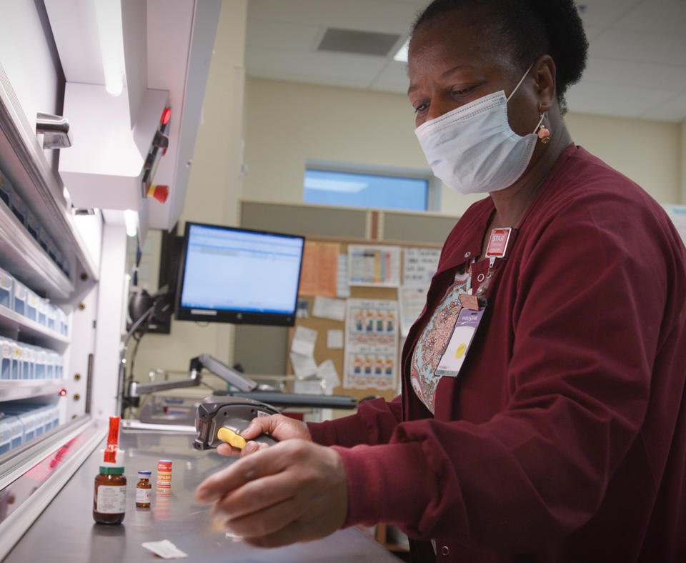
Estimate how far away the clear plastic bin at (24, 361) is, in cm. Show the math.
Edges: (25, 344), (23, 379)
True span ≈ 7.0 cm
Span in the image = √((25 − 23)² + (379 − 344)²) = 35 px
Focal length ≈ 660 px
Distance from the camera = focal length × true span ÷ span in the image = 660 × 7.0 ÷ 35 = 132.0 cm
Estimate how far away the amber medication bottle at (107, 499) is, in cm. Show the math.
Edges: (110, 466), (109, 525)
True span ≈ 7.5 cm
Span in the image = √((110 − 109)² + (525 − 466)²) = 59 px
Distance from the camera = focal length × true span ÷ span in the image = 660 × 7.5 ÷ 59 = 83.9 cm
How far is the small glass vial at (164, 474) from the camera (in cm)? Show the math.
Edges: (164, 459), (163, 493)
True span ≈ 5.6 cm
Span in the image = √((164 − 163)² + (493 − 459)²) = 34 px
Distance from the camera = focal length × true span ÷ span in the image = 660 × 5.6 ÷ 34 = 108.7 cm
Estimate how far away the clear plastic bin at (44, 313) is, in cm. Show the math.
Edges: (45, 298), (43, 325)
True span ≈ 6.1 cm
Span in the image = √((45 − 43)² + (325 − 298)²) = 27 px
Distance from the camera = focal length × true span ÷ span in the image = 660 × 6.1 ÷ 27 = 149.1 cm
